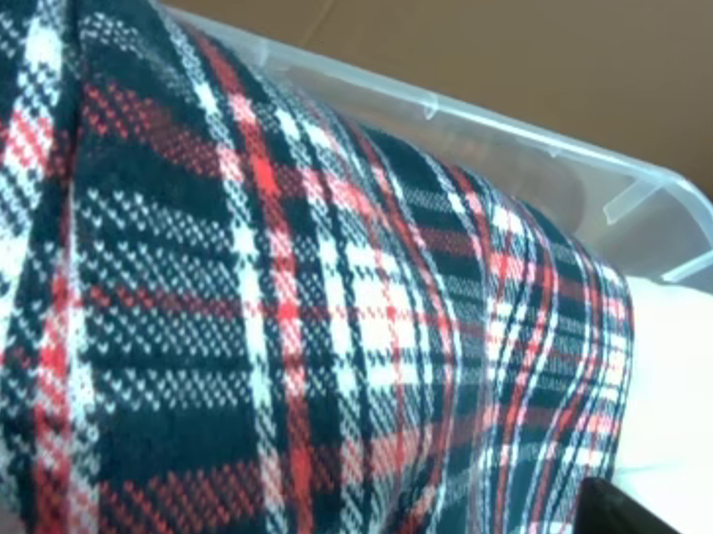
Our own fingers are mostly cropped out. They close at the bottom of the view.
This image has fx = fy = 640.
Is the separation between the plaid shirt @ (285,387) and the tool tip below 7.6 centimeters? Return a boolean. true
